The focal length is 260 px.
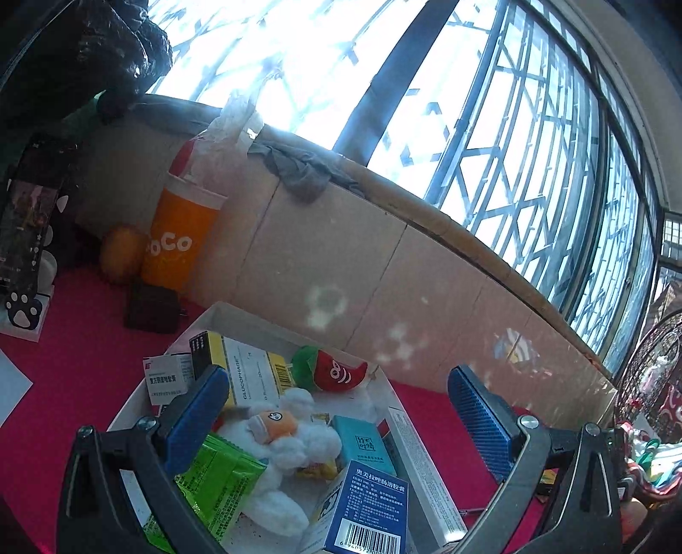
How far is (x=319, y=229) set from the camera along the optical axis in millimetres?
366

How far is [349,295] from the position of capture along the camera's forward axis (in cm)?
39.9

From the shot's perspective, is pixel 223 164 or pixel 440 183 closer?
pixel 223 164

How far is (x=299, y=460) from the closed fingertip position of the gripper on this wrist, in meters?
0.08

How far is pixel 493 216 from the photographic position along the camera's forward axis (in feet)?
2.20

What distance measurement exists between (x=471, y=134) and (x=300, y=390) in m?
0.75

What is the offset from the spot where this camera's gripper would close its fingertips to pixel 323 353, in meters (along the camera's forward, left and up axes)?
(0.179, 0.016, -0.044)

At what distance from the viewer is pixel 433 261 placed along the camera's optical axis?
411 millimetres

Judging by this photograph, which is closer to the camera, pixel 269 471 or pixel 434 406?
pixel 269 471

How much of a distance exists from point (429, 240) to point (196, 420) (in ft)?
1.32

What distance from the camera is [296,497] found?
5.86 inches

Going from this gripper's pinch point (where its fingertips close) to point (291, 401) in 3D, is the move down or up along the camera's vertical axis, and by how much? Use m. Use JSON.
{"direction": "down", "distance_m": 0.049}

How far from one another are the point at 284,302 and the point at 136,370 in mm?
235

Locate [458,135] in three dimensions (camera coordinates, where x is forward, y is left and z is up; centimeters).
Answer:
(52.8, -30.5, 38.3)

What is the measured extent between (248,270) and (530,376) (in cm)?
74.2

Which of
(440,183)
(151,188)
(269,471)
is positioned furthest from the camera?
(440,183)

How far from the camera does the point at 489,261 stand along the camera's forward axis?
18.89 inches

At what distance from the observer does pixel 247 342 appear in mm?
333

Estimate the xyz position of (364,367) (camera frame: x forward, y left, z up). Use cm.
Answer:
(36.8, -3.9, -11.6)

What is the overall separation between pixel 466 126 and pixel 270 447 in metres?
0.74

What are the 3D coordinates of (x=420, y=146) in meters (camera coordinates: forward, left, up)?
(0.528, -0.194, 0.330)

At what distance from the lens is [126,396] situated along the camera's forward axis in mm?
150

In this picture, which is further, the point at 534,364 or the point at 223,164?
the point at 534,364

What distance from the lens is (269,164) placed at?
1.065 feet

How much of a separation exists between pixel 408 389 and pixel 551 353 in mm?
505

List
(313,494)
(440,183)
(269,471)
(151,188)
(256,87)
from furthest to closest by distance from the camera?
(440,183)
(151,188)
(256,87)
(313,494)
(269,471)

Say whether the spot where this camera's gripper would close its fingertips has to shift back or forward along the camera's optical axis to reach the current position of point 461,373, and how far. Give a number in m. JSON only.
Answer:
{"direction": "back", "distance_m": 0.035}
